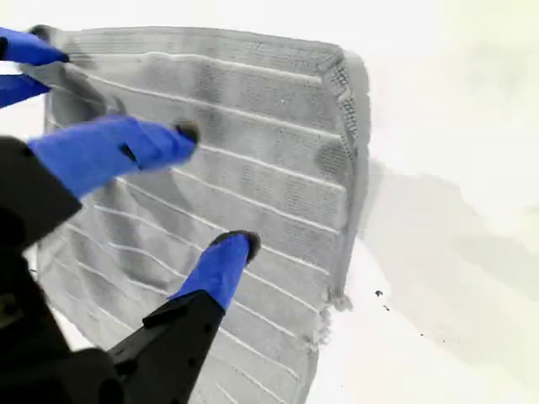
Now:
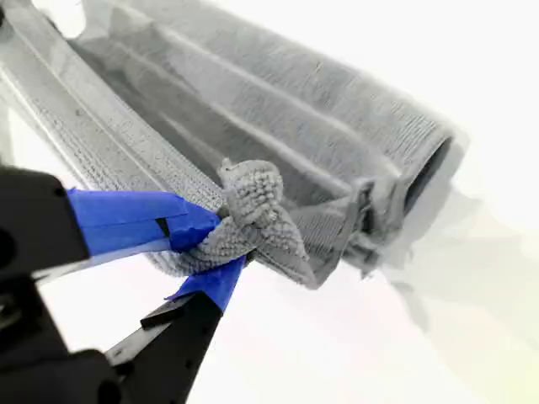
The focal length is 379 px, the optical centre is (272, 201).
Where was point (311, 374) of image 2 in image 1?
out of view
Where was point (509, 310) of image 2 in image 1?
out of view
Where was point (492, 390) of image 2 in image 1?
out of view
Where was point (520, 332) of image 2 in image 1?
out of view
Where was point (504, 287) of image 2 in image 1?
out of view
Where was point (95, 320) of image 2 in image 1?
out of view
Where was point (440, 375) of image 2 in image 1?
out of view
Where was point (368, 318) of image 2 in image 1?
out of view
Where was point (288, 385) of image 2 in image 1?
out of view
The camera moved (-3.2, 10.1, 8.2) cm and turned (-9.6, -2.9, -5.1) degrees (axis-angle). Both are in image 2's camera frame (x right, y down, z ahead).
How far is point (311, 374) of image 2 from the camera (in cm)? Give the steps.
Match in image 1: out of view, so can't triangulate
Depth ≈ 24.0 cm
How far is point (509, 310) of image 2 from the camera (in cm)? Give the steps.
Match in image 1: out of view, so can't triangulate
Depth ≈ 16.0 cm
